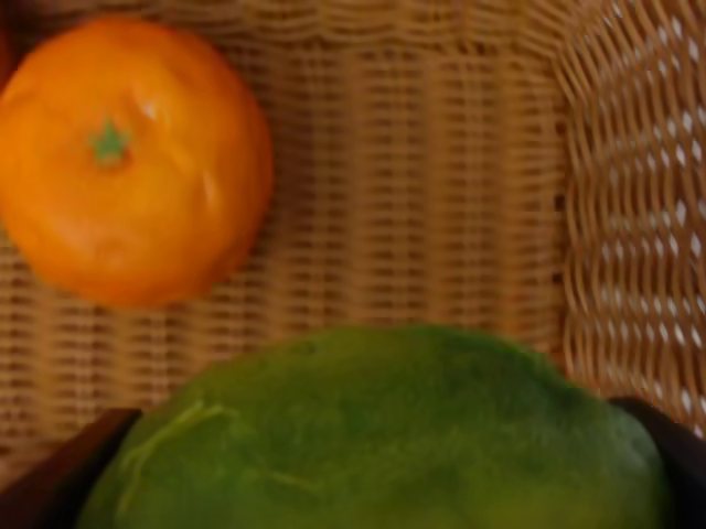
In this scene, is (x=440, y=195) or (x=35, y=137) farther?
(x=440, y=195)

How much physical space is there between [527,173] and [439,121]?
0.04m

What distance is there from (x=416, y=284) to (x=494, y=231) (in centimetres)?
3.4

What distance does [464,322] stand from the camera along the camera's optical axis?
22.8 cm

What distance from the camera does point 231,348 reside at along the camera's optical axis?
0.723 ft

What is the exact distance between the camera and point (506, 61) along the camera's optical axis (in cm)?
23.2

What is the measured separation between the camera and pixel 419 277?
22.9 cm

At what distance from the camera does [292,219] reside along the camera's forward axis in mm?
224

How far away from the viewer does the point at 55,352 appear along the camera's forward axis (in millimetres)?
216

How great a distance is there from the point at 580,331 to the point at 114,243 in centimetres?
15.5

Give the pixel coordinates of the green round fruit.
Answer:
(375,441)

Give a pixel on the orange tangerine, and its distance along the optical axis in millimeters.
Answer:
(132, 154), 164 millimeters

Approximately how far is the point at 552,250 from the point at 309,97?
3.89 inches

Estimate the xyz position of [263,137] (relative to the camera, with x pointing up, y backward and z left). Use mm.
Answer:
(36, -179, 24)

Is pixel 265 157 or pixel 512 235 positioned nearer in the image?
pixel 265 157

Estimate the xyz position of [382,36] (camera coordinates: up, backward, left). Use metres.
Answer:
(0.077, -0.222, -0.010)

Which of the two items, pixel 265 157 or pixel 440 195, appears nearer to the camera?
pixel 265 157

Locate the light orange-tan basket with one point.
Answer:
(441,198)

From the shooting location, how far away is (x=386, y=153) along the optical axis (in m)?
0.23

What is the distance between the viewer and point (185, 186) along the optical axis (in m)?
0.17
